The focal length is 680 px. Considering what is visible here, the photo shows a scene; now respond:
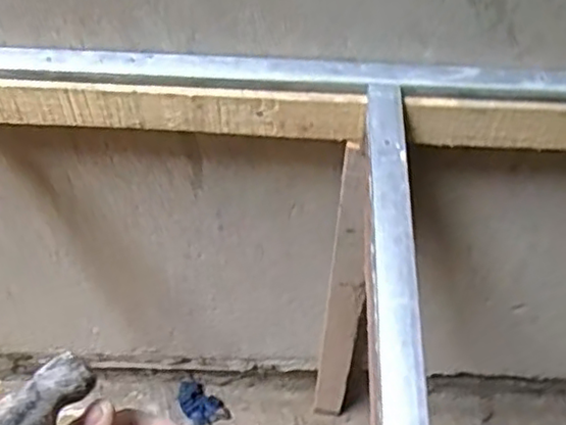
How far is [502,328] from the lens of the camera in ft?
3.879

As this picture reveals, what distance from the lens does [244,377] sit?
1482mm

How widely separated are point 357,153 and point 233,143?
0.171m

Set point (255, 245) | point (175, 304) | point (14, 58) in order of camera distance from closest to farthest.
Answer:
point (14, 58) → point (255, 245) → point (175, 304)

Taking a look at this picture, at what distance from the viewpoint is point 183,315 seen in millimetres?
1234

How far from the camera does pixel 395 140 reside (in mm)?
679

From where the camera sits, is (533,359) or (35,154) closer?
(35,154)

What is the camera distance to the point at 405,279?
0.578 meters

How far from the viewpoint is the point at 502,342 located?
1.214 m

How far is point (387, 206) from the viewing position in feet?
2.060

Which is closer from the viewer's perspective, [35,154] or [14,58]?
[14,58]

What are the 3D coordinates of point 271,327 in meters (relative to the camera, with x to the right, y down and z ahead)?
(-0.020, 0.208, 1.230)

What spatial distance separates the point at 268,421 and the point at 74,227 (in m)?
0.638

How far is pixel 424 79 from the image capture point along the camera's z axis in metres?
0.743

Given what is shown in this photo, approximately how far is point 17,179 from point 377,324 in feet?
2.145

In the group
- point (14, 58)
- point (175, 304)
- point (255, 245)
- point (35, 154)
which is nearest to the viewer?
point (14, 58)

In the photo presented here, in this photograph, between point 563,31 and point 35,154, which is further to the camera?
point 35,154

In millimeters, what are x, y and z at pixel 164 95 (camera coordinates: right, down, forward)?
(-133, -132, 765)

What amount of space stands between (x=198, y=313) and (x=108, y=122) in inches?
20.25

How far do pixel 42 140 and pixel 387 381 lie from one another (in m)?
0.601

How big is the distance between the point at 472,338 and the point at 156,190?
2.099 feet

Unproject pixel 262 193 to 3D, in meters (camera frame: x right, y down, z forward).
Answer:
(-0.029, -0.027, 0.953)

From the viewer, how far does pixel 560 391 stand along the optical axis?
4.584ft
